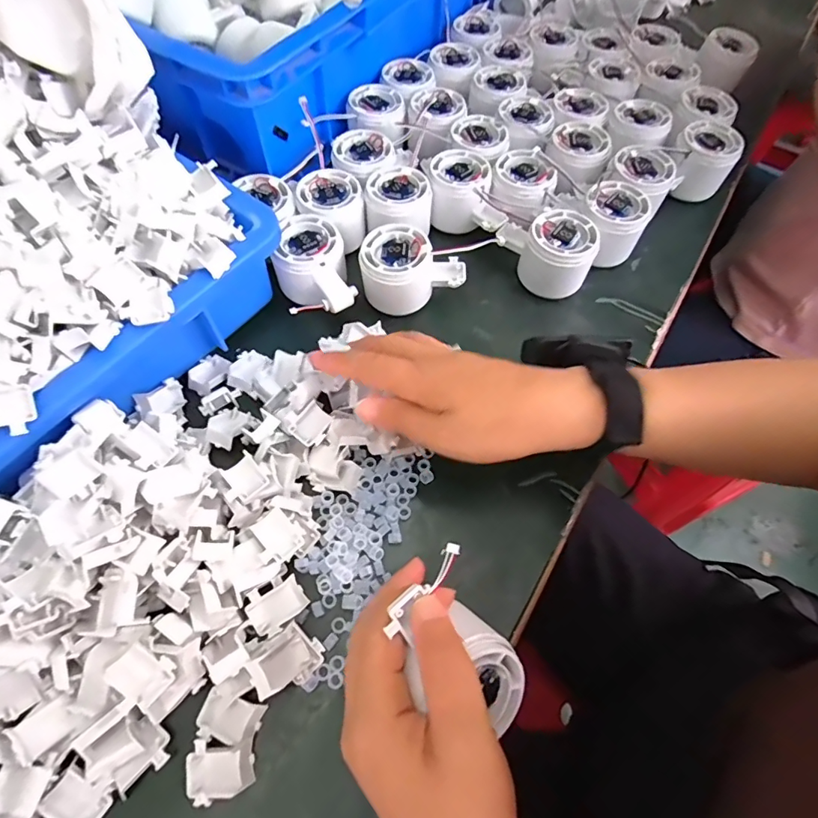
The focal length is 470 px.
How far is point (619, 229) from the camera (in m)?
0.392
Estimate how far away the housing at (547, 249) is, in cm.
40.1
